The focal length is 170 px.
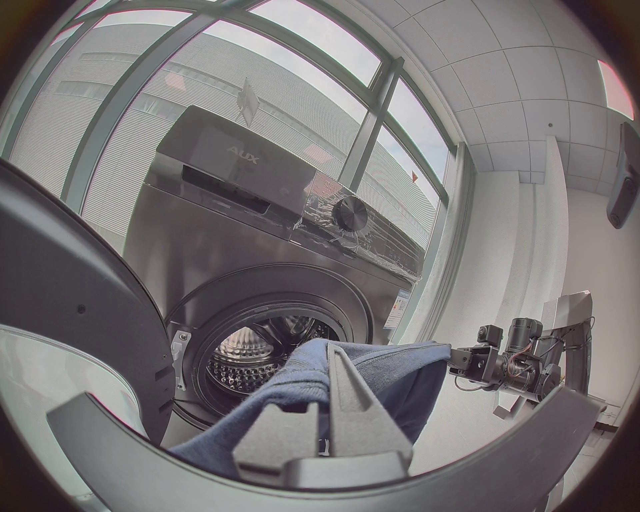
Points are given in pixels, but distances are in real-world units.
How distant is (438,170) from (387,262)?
6.628 feet

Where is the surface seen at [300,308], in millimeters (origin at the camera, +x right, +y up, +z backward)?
(-31, -91, -282)

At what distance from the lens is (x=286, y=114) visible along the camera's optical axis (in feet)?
2.928

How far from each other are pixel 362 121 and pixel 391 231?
129.3 centimetres

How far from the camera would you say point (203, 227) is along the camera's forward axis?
7.59 inches

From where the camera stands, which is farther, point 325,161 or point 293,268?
point 325,161

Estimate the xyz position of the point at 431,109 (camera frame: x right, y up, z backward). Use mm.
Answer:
(1208, 1562, -1316)

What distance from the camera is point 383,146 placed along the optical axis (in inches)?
46.40

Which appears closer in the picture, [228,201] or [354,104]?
[228,201]

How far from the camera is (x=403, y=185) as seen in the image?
138.7 cm

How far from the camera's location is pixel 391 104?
3.676 feet

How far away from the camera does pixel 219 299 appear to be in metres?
0.224

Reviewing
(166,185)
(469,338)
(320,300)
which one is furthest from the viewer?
(469,338)

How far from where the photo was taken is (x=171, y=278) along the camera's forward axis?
18.4cm

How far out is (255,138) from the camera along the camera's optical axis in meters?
0.201

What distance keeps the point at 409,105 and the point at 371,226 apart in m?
1.802

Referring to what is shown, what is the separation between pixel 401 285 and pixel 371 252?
0.513ft

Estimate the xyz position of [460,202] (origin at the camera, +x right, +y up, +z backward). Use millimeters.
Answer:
(1551, 571, -1539)

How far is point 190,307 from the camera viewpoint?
0.205 m

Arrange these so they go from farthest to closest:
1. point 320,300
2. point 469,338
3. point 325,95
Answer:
point 469,338 > point 325,95 > point 320,300

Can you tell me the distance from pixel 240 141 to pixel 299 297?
0.823 ft

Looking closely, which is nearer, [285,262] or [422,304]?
[285,262]

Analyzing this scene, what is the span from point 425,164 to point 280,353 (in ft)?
6.207
